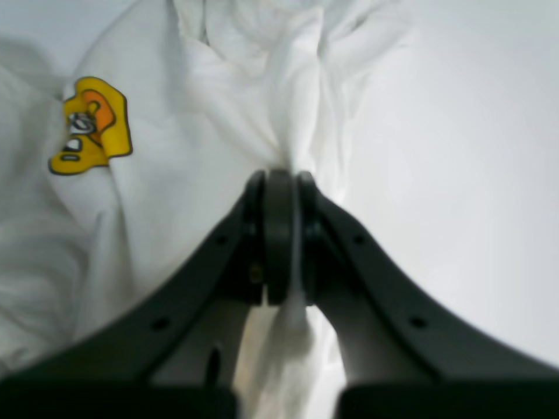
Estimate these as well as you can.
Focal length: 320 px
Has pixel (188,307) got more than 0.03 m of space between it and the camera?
yes
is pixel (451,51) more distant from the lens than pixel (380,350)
yes
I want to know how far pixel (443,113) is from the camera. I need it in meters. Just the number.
0.282
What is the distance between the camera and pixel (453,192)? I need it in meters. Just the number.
0.269
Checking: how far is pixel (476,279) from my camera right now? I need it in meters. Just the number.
0.256
